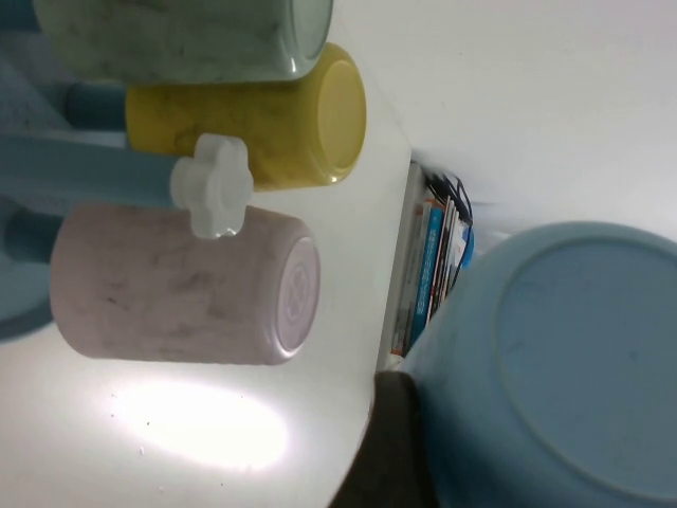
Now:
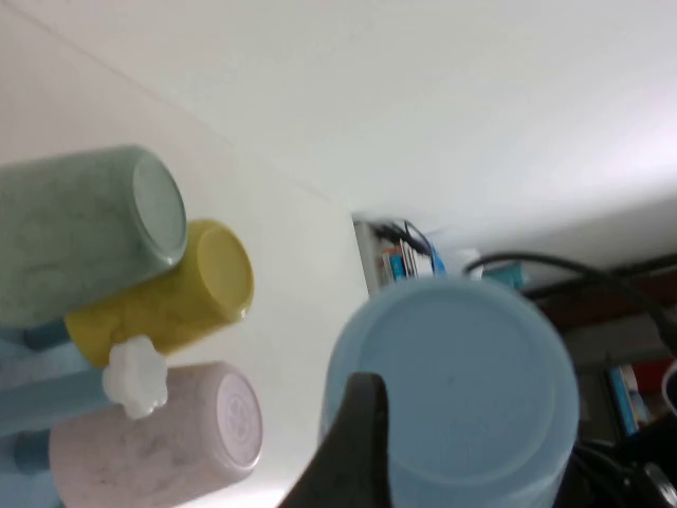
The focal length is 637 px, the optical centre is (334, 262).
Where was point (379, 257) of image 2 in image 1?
[419, 205]
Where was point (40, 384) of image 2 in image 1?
[87, 151]
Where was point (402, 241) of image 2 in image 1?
[449, 199]
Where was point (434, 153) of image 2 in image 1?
[533, 117]
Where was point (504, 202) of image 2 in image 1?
[566, 200]
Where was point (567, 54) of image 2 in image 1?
out of view
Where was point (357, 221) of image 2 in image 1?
[413, 160]
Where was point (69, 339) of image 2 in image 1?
[121, 125]
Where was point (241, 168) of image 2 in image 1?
hidden
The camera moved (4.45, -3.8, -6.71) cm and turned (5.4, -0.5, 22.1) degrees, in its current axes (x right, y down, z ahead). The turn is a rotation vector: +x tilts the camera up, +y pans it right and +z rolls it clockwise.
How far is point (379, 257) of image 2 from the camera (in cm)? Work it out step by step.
Match in image 1: (419, 205)
Lens distortion: small
Corrected for the turn = (419, 205) rotated by (-5.4, 0.5, -22.1) degrees = (408, 235)
Parallax in x = 408 - 379 = 29 px
Pixels from centre = 408 - 334 = 74 px
Depth = (focal length · move right - pixels from centre · move ahead) / parallax = (637 · 4.45 - 74 · (-6.71)) / 29 = (2834.65 - (-496.54)) / 29 = 3331.19 / 29 = 114.9 cm
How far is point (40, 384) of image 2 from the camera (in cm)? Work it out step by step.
Match in image 1: (87, 151)
Lens distortion: small
Corrected for the turn = (87, 151) rotated by (-5.4, 0.5, -22.1) degrees = (82, 310)
Parallax in y = 310 - 384 = -74 px
Pixels from centre = 310 - 262 = 48 px
Depth = (focal length · move down - pixels from centre · move ahead) / parallax = (637 · (-3.8) - 48 · (-6.71)) / (-74) = (-2420.6 - (-322.08)) / (-74) = -2098.52 / (-74) = 28.4 cm
